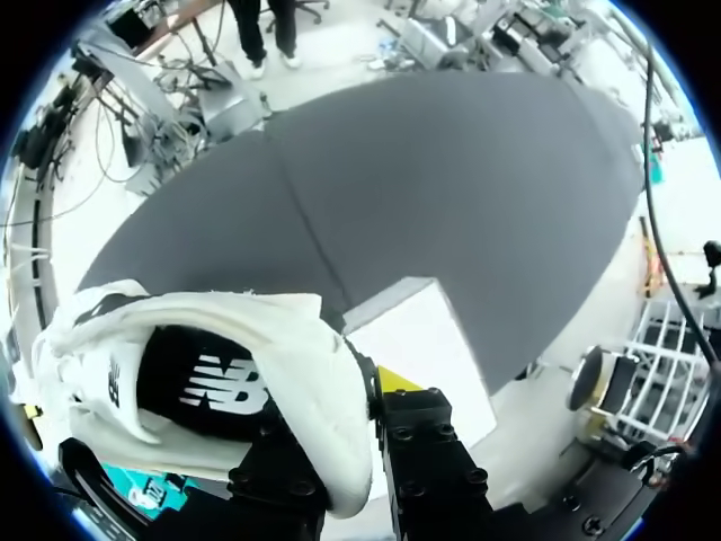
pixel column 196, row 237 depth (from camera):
33.0 cm.
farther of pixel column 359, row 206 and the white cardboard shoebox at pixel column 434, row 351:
Pixel column 359, row 206.
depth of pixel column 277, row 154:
34.3 cm.
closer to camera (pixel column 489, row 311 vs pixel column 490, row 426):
Pixel column 490, row 426.
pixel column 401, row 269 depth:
36.7 cm.
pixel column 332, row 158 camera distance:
35.3 cm.
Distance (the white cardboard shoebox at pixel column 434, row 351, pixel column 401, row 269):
14.0 cm.
